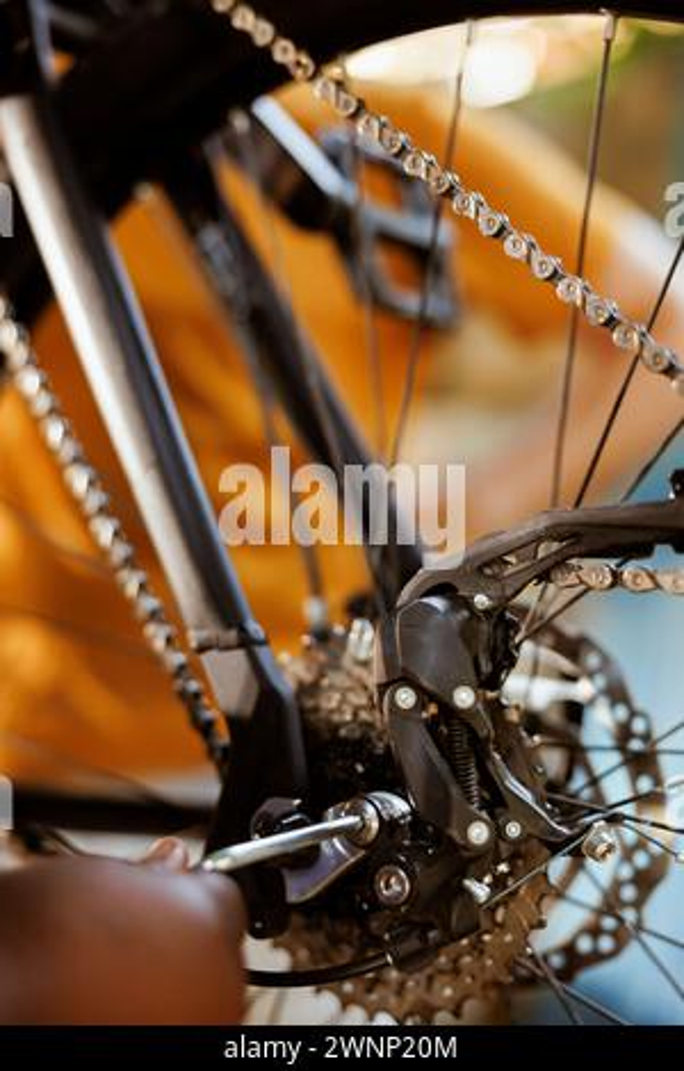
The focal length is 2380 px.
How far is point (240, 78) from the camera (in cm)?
109.5
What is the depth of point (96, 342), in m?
1.02
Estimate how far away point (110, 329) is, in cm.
102.0
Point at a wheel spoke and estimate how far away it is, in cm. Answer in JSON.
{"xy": [580, 254], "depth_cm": 96.7}
